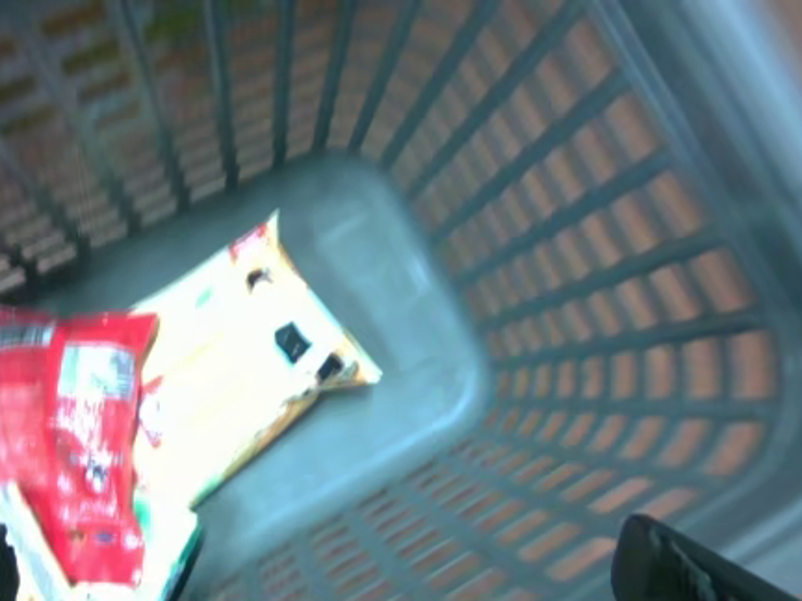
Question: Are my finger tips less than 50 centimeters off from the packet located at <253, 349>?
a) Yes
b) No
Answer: a) Yes

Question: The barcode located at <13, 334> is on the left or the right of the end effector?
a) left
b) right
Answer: a) left

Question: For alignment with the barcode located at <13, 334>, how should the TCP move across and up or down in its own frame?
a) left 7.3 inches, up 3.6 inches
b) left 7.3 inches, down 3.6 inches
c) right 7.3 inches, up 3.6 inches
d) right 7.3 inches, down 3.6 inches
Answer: b) left 7.3 inches, down 3.6 inches

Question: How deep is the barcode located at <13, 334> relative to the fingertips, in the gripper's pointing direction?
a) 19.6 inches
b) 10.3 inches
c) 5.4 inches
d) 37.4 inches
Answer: b) 10.3 inches

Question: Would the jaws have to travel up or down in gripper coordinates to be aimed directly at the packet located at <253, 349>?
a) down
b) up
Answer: a) down

